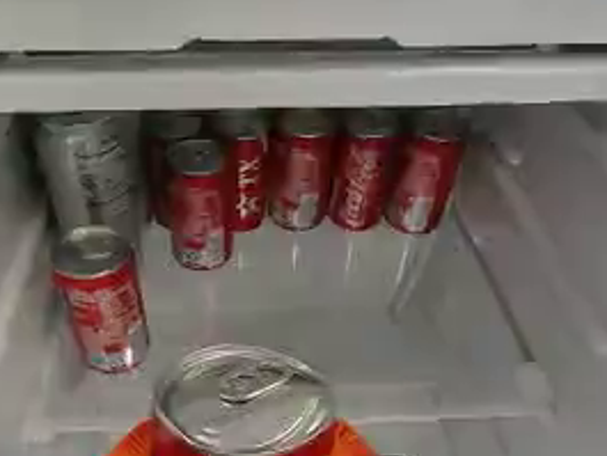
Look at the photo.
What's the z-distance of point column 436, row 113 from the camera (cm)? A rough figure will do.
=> Looks like 52 cm.
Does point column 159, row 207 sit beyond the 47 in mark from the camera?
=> No.
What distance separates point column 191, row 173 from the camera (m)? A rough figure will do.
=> It's about 0.44 m away.
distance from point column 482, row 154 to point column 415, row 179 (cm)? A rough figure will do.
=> Estimated: 6 cm.
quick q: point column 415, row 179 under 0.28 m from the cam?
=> No.
